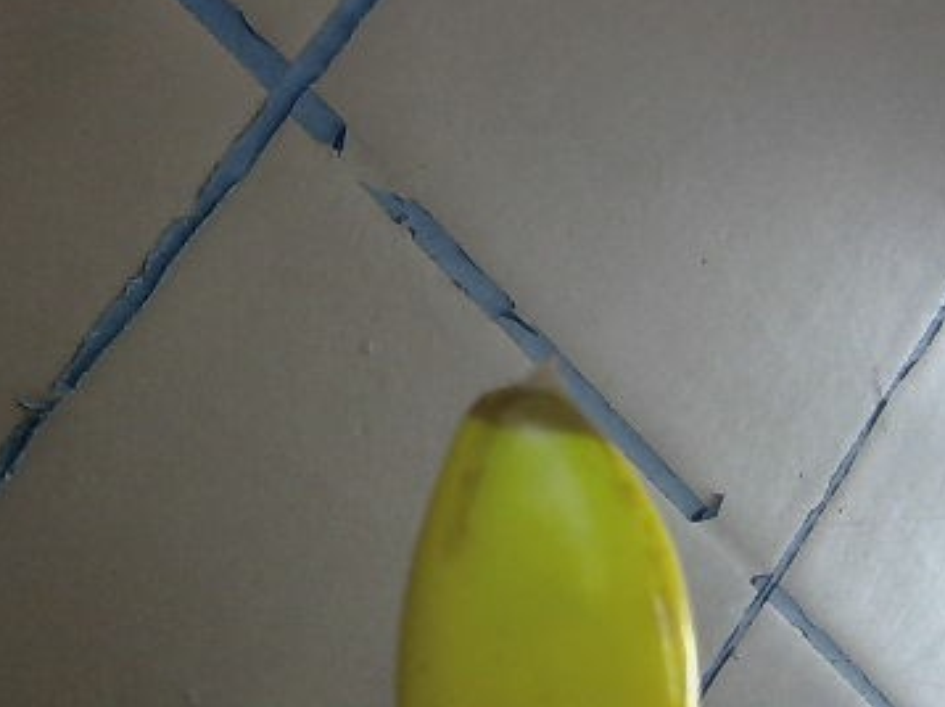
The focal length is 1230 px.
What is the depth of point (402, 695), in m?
0.168
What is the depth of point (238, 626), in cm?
39.7
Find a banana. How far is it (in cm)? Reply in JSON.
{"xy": [545, 679], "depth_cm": 15.6}
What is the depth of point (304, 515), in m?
0.400
